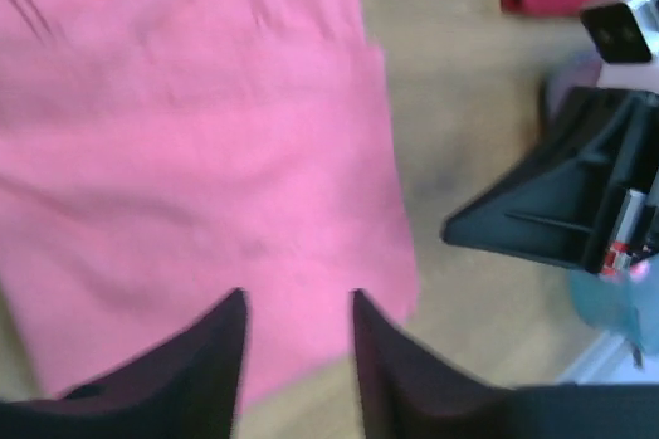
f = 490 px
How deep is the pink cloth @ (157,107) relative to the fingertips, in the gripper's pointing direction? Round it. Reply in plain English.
The axial distance from the jaws to the pink cloth @ (157,107) is 5 inches.
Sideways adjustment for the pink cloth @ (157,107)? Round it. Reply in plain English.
The off-center distance of the pink cloth @ (157,107) from the gripper centerline is 3 inches left.
